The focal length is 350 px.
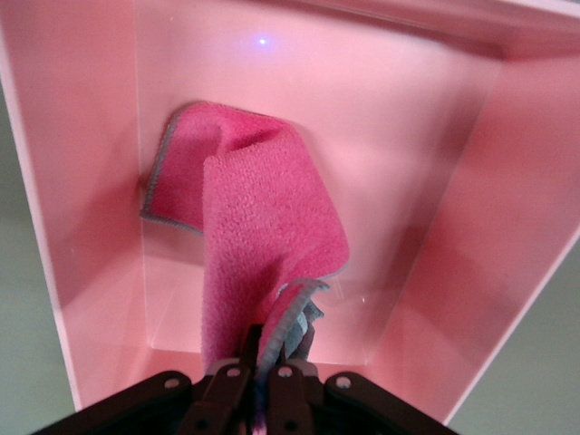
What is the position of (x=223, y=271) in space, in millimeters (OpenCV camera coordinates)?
(-32, 24, 163)

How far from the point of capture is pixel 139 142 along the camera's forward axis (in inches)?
8.99

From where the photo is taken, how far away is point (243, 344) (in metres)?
0.149

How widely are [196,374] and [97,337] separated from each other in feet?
0.410

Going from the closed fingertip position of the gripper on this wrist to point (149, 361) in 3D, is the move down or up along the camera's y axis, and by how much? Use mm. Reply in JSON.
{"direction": "down", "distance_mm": 69}

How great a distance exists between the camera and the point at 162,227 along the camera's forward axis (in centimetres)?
26.1

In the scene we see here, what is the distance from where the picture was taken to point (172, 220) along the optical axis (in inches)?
9.72

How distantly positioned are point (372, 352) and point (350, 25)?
0.934ft

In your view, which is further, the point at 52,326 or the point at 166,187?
the point at 52,326

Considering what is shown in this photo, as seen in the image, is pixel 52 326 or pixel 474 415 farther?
pixel 474 415

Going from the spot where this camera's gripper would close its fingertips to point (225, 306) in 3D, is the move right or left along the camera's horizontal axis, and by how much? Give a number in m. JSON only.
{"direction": "left", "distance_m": 0.019}

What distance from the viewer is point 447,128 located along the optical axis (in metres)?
0.235

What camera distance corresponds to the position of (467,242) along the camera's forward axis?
23.3cm

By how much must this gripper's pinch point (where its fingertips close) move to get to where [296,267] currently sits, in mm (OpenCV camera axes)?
(13, -34, 19)

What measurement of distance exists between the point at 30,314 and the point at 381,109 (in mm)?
331

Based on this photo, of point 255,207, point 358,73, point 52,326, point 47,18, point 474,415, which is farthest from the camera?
point 474,415

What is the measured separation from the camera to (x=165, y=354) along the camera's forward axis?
32.5 centimetres

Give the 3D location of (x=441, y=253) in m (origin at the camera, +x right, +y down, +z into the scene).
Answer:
(0.110, 0.025, 0.258)

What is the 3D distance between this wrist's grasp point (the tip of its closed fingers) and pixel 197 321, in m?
0.168

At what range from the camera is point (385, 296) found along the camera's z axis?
1.013 ft

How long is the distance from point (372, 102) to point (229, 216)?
12.2cm

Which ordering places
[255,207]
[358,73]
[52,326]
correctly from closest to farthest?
1. [255,207]
2. [358,73]
3. [52,326]

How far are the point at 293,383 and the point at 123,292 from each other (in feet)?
0.589

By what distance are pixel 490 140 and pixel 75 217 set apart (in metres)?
0.243

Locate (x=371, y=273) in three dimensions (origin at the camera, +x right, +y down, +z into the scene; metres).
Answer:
(0.066, 0.046, 0.294)

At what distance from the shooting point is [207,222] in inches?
6.77

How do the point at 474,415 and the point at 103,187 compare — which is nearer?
the point at 103,187
